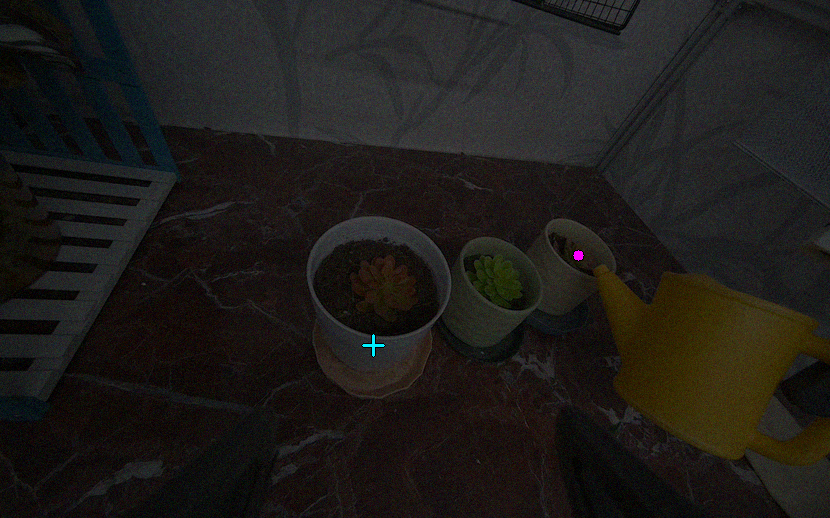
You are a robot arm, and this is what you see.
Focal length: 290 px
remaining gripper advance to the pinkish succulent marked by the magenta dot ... 29.2 centimeters
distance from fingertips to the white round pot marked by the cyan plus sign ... 13.7 centimeters
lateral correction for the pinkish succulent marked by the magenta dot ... Right by 22.5 centimeters
